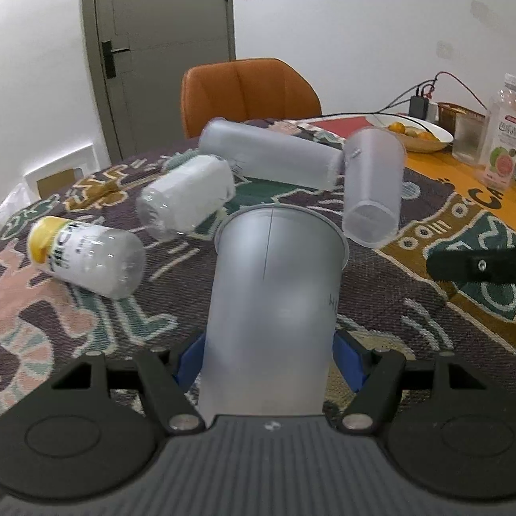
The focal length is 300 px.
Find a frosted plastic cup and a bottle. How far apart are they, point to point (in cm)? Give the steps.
Frosted plastic cup: pixel (282, 258), depth ≈ 13.6 cm
Bottle: pixel (103, 260), depth ≈ 21.6 cm
Gap in the image plane ≈ 14.4 cm
Depth gap = 21.6 - 13.6 = 8.0 cm
Straight-line distance = √(gap in the image plane² + depth gap²) = √(14.4² + 8.0²) = 16.5 cm
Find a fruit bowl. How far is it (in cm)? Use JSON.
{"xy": [412, 144], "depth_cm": 50.1}
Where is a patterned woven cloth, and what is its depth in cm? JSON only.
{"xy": [28, 323], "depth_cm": 21.7}
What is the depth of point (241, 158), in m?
0.372
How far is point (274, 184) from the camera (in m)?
0.379
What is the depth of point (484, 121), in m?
0.383
